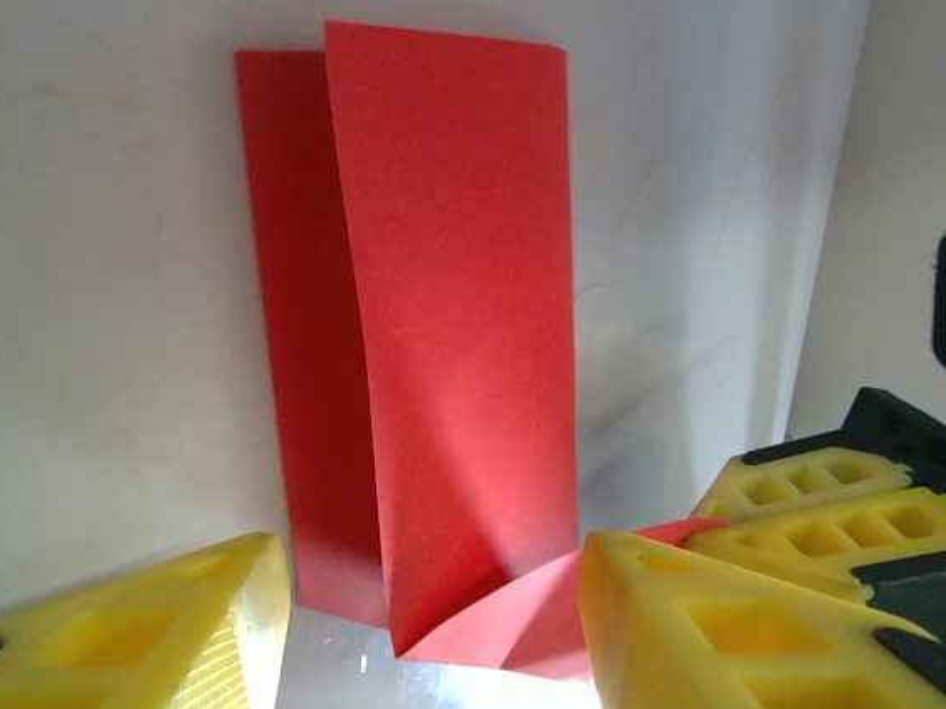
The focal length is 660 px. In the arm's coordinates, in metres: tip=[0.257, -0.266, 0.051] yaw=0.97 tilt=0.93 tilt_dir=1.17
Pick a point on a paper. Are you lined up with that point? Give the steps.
Paper: at (456, 288)
Where the gripper would land if lowered straight down: (268, 488)
Offset right in the image ≈ 0.035 m
Offset up in the image ≈ 0.030 m
Image right, in the arm's axes = (cos(yaw), sin(yaw)) = (cos(0.97), sin(0.97)) = (0.565, 0.825)
Image up, in the arm's axes = (-sin(yaw), cos(yaw)) = (-0.825, 0.565)
Move = offset right · image right + offset up · image up = 0.035 · (0.565, 0.825) + 0.030 · (-0.825, 0.565) = (-0.005, 0.046) m
New position = tip + move = (0.257, -0.266) + (-0.005, 0.046) = (0.252, -0.220) m
Distance to move = √((-0.005)² + 0.046²) = 0.046 m
Lined up (within 0.02 m)? 0.046 ≥ 0.02, so no
